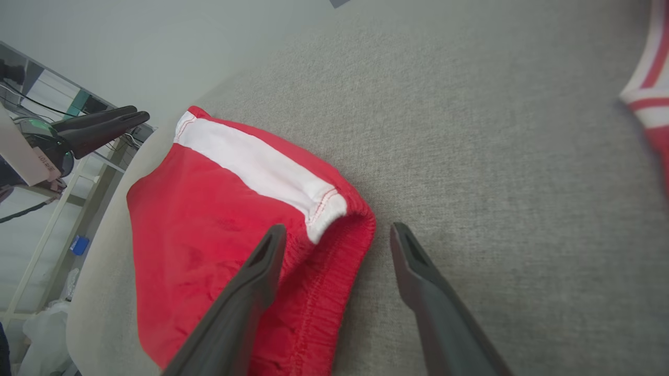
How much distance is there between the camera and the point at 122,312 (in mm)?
288

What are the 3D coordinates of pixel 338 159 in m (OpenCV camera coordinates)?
(0.003, -0.031, 0.161)

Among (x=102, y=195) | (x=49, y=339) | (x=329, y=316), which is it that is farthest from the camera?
(x=102, y=195)

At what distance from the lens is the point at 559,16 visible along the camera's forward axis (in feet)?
0.378

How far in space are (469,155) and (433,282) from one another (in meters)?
0.068

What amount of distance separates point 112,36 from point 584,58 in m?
0.989

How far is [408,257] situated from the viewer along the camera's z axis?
0.282 feet

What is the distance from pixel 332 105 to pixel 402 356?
0.537ft

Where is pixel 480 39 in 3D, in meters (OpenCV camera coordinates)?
(0.080, -0.092, 0.137)

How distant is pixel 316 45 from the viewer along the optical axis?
0.253 metres

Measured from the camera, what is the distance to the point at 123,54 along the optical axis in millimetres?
718

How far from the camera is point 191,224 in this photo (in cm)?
22.3

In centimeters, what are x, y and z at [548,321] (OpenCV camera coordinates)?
(7.1, 3.7, 8.1)

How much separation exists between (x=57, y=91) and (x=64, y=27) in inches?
48.95

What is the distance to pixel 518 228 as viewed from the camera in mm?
94

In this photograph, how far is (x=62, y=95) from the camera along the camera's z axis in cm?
145.9

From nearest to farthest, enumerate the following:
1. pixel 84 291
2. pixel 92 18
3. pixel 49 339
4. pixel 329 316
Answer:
1. pixel 329 316
2. pixel 84 291
3. pixel 92 18
4. pixel 49 339

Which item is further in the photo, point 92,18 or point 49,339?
point 49,339

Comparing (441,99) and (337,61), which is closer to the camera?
(441,99)

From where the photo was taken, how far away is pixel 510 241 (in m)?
0.094

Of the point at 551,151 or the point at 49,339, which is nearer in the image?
the point at 551,151

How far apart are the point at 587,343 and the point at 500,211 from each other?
0.161 ft

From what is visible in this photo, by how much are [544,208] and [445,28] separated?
0.130 metres
